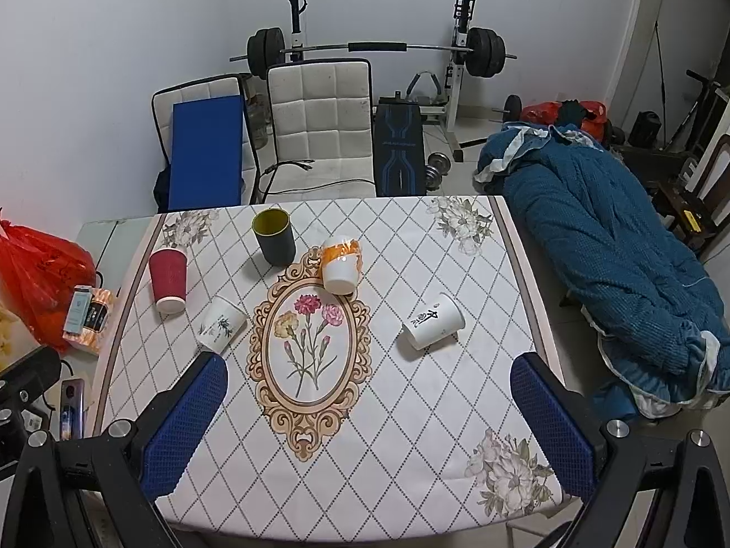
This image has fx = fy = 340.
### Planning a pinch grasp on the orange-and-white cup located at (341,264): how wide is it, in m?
0.075m.

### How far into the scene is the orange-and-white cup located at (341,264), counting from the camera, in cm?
60.9cm.

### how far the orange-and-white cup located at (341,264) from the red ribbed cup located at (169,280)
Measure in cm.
34.2cm.

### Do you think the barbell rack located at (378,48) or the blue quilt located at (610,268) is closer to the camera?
The blue quilt.

